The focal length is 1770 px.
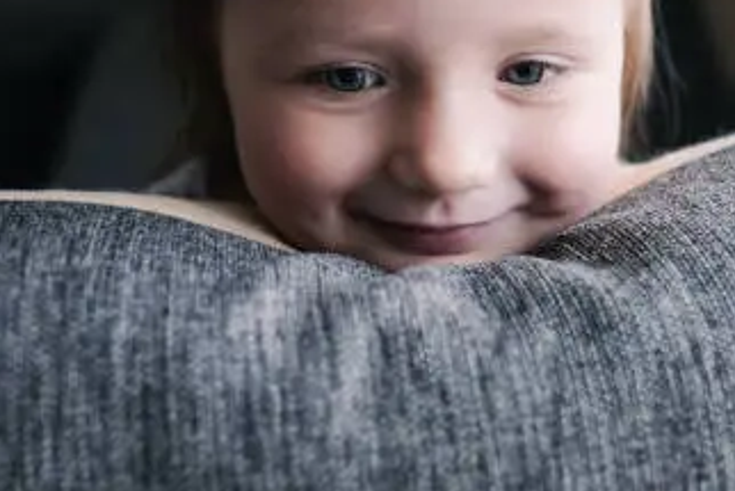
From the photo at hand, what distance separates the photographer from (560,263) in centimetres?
55

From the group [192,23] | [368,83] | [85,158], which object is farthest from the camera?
[85,158]

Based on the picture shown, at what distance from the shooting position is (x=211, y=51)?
32.5 inches

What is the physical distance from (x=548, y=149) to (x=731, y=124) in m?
0.49

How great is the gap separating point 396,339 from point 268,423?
0.16 ft

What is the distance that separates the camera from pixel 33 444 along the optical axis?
0.47m

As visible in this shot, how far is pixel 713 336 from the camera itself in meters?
0.50

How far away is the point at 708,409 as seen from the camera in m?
0.49

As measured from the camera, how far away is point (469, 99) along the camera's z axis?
0.67 m

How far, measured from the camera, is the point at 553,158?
705 mm

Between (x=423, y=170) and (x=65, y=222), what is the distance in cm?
18

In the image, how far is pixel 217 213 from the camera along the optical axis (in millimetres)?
680

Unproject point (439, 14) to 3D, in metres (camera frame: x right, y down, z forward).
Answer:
(0.03, -0.09, 0.66)

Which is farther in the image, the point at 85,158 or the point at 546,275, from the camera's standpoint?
the point at 85,158

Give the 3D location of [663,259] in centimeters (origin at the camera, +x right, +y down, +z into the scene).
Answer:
(9, 0, 53)

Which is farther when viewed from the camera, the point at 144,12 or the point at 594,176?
the point at 144,12

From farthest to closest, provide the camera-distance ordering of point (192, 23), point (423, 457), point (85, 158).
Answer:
point (85, 158) → point (192, 23) → point (423, 457)

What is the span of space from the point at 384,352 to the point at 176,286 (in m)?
0.06

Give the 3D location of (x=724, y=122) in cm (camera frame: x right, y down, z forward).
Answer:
(24, -8, 117)

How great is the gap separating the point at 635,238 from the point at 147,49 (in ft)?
2.75

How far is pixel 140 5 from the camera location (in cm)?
144

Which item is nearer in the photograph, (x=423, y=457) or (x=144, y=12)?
(x=423, y=457)

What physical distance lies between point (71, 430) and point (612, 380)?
149 mm
